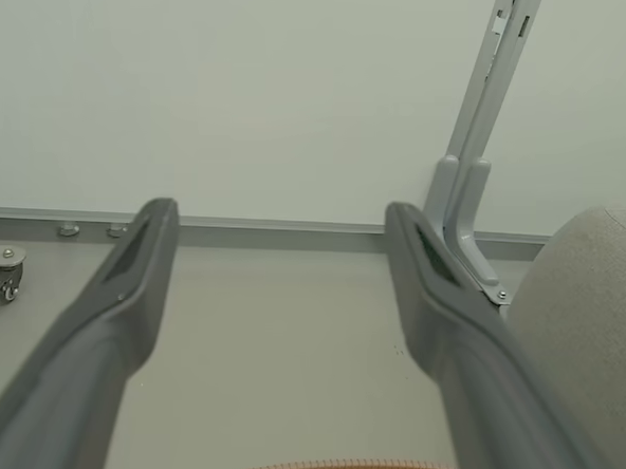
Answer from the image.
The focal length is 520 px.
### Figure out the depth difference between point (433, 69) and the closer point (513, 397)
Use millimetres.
794 millimetres

